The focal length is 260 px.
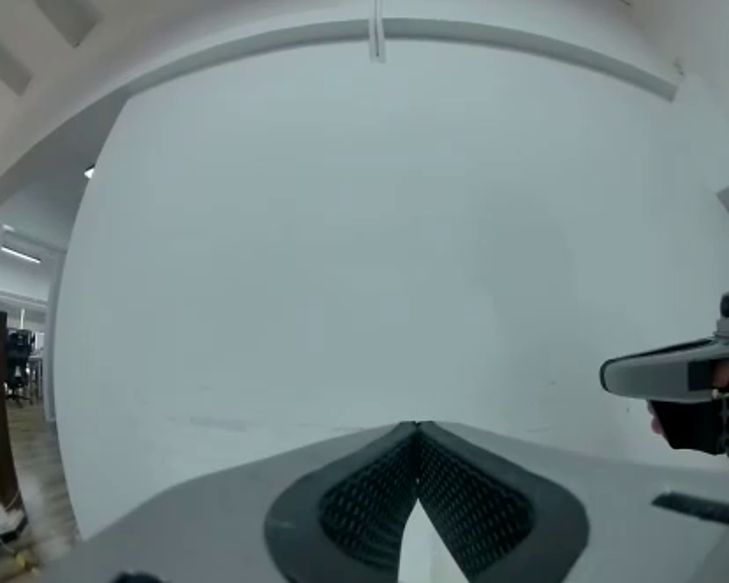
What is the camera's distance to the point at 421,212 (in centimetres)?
52.4

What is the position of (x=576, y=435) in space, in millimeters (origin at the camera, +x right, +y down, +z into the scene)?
(418, 299, 392)

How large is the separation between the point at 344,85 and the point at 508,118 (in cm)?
44.6

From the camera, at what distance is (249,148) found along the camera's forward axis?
61.2 centimetres

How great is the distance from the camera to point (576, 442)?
0.39m

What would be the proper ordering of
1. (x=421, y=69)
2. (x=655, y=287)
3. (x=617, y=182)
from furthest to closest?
1. (x=421, y=69)
2. (x=617, y=182)
3. (x=655, y=287)

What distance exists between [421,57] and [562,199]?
23.07 inches

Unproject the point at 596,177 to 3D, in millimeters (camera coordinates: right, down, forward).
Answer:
(585, -307, 499)

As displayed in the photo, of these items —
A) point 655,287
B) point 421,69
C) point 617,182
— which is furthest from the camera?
point 421,69

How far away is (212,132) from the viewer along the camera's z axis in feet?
2.12

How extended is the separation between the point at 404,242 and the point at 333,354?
0.834 feet

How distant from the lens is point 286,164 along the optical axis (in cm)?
58.6

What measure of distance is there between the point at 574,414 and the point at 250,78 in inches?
48.16

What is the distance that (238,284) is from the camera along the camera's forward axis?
0.54m

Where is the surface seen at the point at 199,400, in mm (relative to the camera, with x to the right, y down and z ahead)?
(-345, 220, 499)

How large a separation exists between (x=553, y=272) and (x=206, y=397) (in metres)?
0.76

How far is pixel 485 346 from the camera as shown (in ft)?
1.49

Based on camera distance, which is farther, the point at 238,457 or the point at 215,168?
the point at 215,168

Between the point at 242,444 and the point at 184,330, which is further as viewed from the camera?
the point at 184,330

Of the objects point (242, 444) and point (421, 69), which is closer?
point (242, 444)

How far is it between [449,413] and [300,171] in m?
0.59

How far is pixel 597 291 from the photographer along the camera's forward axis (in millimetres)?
445

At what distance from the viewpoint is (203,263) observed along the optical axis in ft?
1.83
